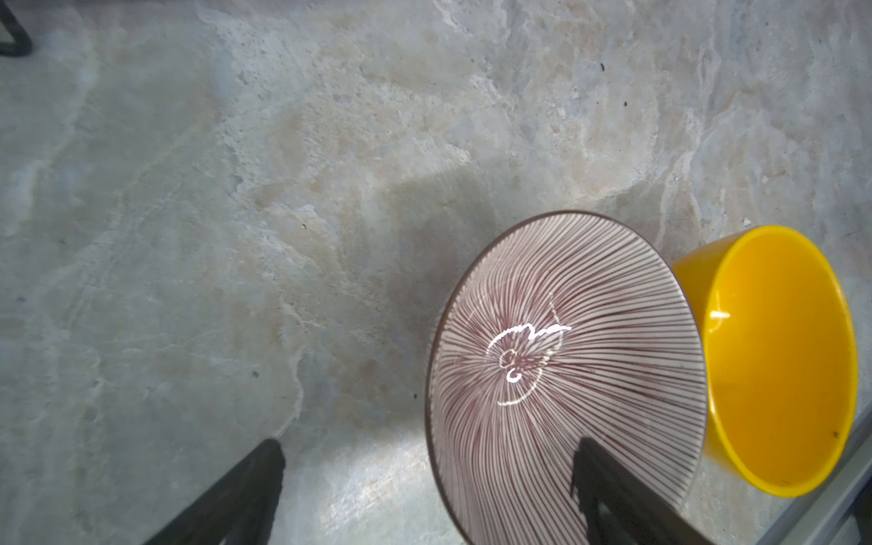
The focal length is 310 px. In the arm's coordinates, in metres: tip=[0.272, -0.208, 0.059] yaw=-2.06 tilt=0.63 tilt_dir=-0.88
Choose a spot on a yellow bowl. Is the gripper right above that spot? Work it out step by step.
Yellow bowl: at (778, 359)
Where the gripper would land: (426, 455)
Error right in the image ~ 0.204 m
Error up in the image ~ 0.018 m
Image right, in the arm's axes = (cos(yaw), sin(yaw)) = (cos(-2.06), sin(-2.06)) = (-0.470, -0.883)
Image up, in the arm's axes = (-sin(yaw), cos(yaw)) = (0.883, -0.470)
Move = error right * image right + error up * image up = 0.204 * (-0.470, -0.883) + 0.018 * (0.883, -0.470) = (-0.080, -0.189) m
Goal = tip + move = (0.272, -0.208) + (-0.080, -0.189) = (0.192, -0.397) m
Length of the move = sqrt((-0.080)**2 + (-0.189)**2) = 0.205 m
Lined up (within 0.02 m)? 0.205 >= 0.02, so no
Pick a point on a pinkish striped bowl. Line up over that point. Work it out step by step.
Pinkish striped bowl: at (566, 359)
Where the gripper would land: (426, 455)
Error right in the image ~ 0.076 m
Error up in the image ~ 0.021 m
Image right, in the arm's axes = (cos(yaw), sin(yaw)) = (cos(-2.06), sin(-2.06)) = (-0.470, -0.883)
Image up, in the arm's axes = (-sin(yaw), cos(yaw)) = (0.883, -0.470)
Move = error right * image right + error up * image up = 0.076 * (-0.470, -0.883) + 0.021 * (0.883, -0.470) = (-0.017, -0.077) m
Goal = tip + move = (0.272, -0.208) + (-0.017, -0.077) = (0.255, -0.285) m
Length of the move = sqrt((-0.017)**2 + (-0.077)**2) = 0.079 m
Lined up already (within 0.02 m)? 0.079 >= 0.02, so no
